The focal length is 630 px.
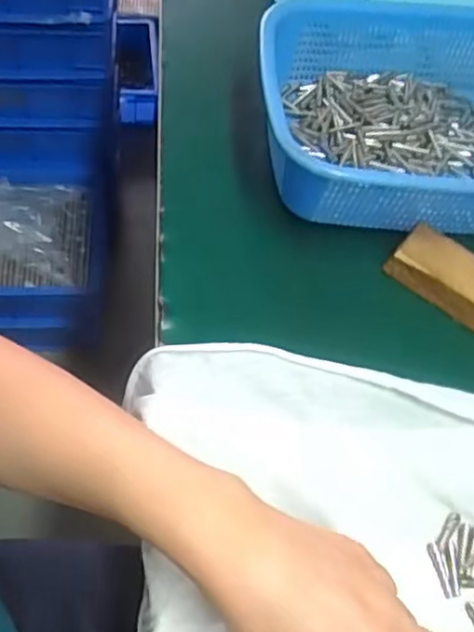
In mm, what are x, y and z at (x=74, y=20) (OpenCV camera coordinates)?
(-262, -468, 991)

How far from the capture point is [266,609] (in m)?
0.26

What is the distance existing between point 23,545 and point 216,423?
20.5cm

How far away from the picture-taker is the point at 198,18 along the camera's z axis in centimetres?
62.6

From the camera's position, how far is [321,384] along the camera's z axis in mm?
415

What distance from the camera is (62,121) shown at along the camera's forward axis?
3.756 feet

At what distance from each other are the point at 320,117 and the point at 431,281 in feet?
0.60

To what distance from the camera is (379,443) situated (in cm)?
39.7

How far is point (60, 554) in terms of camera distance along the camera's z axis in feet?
1.50

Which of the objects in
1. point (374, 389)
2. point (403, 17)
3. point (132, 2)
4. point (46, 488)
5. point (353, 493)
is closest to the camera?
point (46, 488)

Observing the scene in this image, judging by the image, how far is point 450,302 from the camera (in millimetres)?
454

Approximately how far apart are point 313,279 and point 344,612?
28.3 cm

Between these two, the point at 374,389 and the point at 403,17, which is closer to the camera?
the point at 374,389

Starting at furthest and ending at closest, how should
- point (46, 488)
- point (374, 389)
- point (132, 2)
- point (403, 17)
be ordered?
point (132, 2), point (403, 17), point (374, 389), point (46, 488)

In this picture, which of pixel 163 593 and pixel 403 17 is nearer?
pixel 163 593

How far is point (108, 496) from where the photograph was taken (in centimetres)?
28.4

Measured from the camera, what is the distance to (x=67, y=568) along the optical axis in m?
0.45

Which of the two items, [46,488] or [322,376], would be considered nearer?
[46,488]

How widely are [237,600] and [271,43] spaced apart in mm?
456

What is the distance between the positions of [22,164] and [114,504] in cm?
105.8

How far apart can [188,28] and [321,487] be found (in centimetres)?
46.1

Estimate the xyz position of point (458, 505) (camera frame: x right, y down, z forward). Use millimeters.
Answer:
(128, 112, 386)

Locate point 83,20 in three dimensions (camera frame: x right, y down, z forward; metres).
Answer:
(-0.247, -0.470, 0.993)
